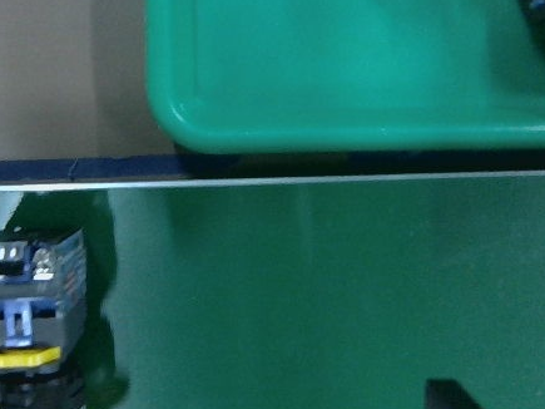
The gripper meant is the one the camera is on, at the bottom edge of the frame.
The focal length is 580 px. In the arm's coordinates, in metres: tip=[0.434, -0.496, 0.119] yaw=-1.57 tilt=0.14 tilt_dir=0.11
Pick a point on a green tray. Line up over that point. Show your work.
Green tray: at (282, 50)
Where the gripper would land: (235, 346)
Gap right in the image ≈ 0.027 m
Gap up in the image ≈ 0.124 m
Image right, in the arm's axes = (cos(yaw), sin(yaw)) = (cos(-1.57), sin(-1.57)) = (0.001, -1.000)
Image up, in the arm's axes = (-sin(yaw), cos(yaw)) = (1.000, 0.001)
Move = gap right × image right + gap up × image up = 0.027 × (0.001, -1.000) + 0.124 × (1.000, 0.001) = (0.124, -0.027) m
Target = tip + move = (0.434, -0.496) + (0.124, -0.027) = (0.558, -0.523) m
Length of the move = √(0.124² + (-0.027)²) = 0.127 m
Lined up before moving (within 0.02 m)? 0.127 ≥ 0.02, so no
